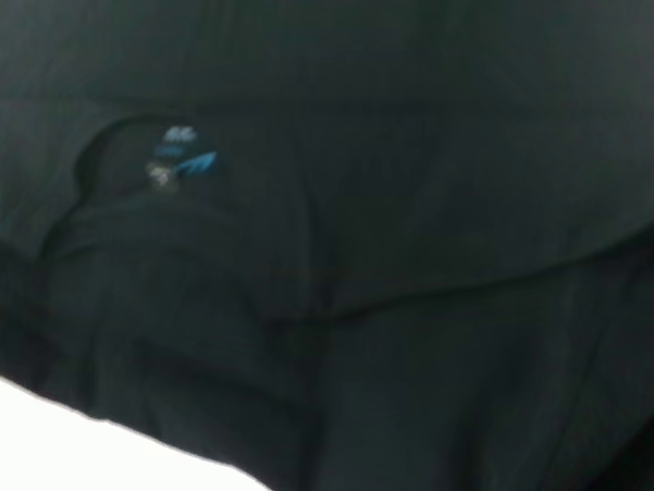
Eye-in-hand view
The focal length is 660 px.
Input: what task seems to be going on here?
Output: it could be handling or folding a piece of clothing, but a single blurry frame doesn't make that certain.
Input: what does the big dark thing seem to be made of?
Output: it looks like soft fabric.
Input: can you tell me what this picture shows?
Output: a blurry close-up of a black garment, probably a shirt, with small white and blue markings near what looks like the neckline and a bright white area in the bottom left corner.
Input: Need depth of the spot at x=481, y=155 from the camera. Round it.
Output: ~27 centimeters
